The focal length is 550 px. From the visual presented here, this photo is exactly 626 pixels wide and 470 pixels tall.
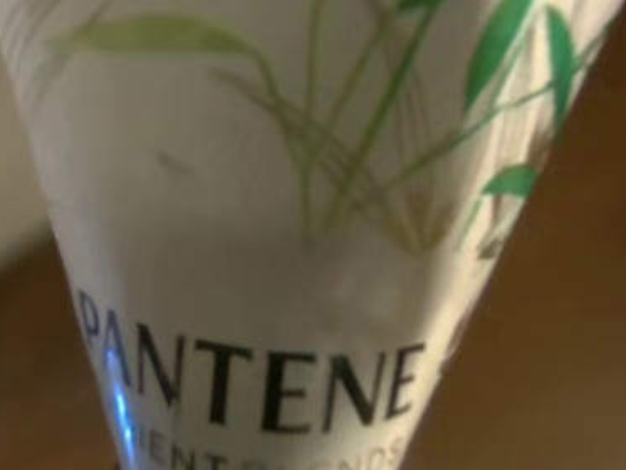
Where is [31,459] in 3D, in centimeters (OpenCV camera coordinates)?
(-14.7, 11.8, 26.8)

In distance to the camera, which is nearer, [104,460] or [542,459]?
[542,459]

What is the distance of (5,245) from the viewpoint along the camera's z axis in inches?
11.65

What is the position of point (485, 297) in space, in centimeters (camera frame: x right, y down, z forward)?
(7.6, 2.8, 25.8)

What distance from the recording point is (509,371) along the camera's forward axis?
9.87 inches

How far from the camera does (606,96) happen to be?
273 mm

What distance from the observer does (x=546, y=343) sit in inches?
9.91

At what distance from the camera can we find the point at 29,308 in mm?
288

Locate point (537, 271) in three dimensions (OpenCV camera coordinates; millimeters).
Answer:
(98, 16, 259)

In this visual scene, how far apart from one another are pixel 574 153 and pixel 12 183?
27.1 cm

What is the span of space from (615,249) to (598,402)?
0.214 ft

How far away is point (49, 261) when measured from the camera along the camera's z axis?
0.293 m

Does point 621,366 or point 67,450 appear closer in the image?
point 621,366

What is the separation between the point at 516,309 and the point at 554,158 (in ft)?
0.240

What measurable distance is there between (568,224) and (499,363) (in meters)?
0.070

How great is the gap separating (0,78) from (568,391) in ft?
0.872

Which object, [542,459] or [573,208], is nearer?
[542,459]

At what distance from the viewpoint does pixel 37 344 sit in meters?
0.282

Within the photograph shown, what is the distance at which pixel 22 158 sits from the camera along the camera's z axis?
0.245 meters

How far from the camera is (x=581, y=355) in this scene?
0.249m

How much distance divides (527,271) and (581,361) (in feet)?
0.139
